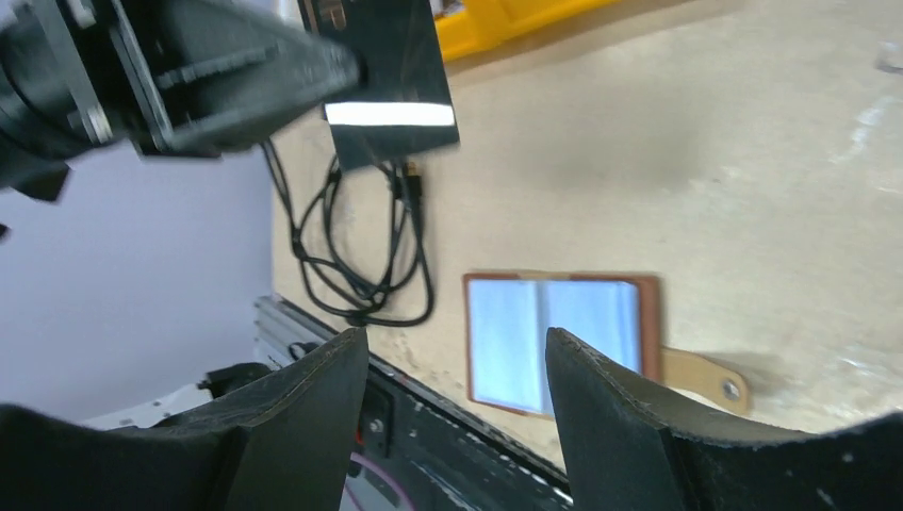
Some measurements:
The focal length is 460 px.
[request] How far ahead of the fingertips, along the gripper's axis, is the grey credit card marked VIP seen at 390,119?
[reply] 8.9cm from the fingertips.
